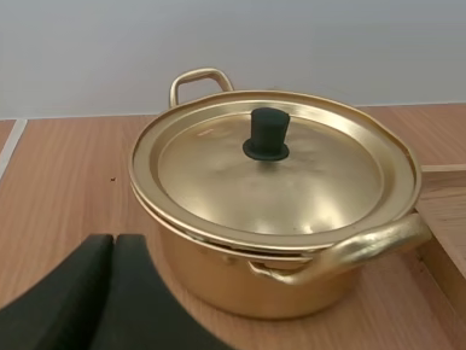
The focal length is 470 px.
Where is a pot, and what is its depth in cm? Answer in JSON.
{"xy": [274, 192], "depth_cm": 25.8}
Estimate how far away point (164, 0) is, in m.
0.442
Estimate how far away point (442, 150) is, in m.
0.421
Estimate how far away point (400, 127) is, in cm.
45.9
